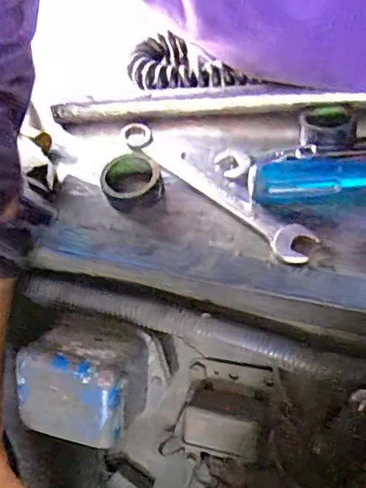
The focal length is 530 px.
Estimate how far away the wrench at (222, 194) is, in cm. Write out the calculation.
Opposite edges: (120, 134), (307, 255)
Actual span parallel to the image plane: about 15.2 cm
Apparent span = sqrt((307 - 120)^2 + (255 - 134)^2) = 223 px
Distance from the camera = focal length * actual span / apparent span = 530 * 15.2 / 223 = 36.1 cm
